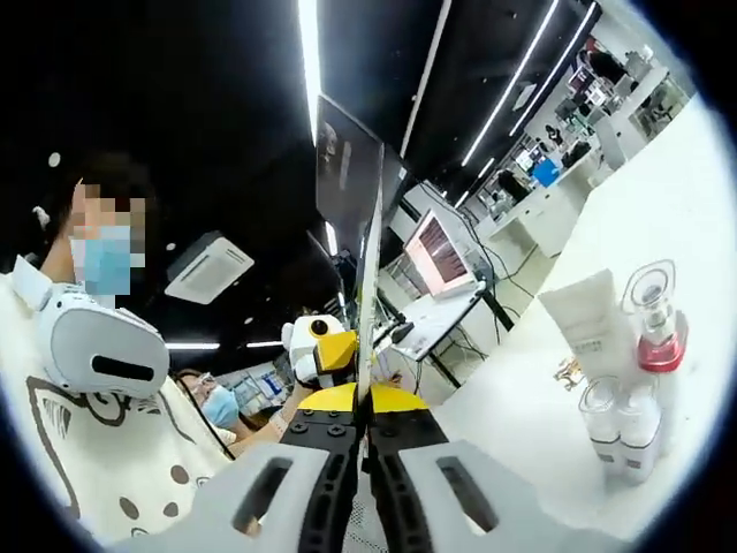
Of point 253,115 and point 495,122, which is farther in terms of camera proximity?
point 495,122

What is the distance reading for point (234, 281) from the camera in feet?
10.13

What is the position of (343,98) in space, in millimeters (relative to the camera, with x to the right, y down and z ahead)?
(-226, -1882, 2062)

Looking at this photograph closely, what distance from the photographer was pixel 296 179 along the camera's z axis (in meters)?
2.49

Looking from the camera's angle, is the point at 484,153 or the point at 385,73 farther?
the point at 484,153

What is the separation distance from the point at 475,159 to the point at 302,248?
4.34 meters

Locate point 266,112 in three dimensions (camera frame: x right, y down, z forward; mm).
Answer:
(-835, -1394, 1594)

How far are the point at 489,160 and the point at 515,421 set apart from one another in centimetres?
592.4

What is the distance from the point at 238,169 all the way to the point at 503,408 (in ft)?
8.06

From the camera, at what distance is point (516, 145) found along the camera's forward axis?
4320 mm

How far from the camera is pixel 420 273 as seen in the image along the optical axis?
87.6 centimetres

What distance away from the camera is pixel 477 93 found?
2957 millimetres

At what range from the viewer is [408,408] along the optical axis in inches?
3.40

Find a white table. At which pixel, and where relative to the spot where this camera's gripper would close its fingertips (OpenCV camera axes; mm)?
(541, 392), offset (242, 111, 124)

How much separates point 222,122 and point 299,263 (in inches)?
104.97

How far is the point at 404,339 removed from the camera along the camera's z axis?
0.73 meters

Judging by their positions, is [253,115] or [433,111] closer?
[253,115]

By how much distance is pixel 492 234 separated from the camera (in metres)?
3.09
